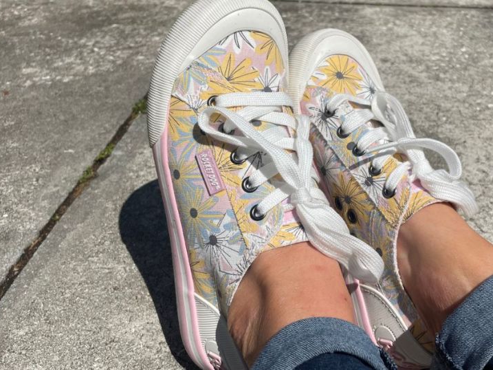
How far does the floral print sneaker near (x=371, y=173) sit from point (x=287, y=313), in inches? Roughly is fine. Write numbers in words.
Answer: five inches
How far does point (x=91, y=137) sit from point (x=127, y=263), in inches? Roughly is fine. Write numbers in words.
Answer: six inches
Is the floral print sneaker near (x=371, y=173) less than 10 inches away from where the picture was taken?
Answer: no
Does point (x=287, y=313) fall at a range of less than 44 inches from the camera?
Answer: yes
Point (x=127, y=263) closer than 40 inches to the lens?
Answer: yes
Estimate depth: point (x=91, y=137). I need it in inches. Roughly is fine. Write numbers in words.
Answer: twenty-seven inches
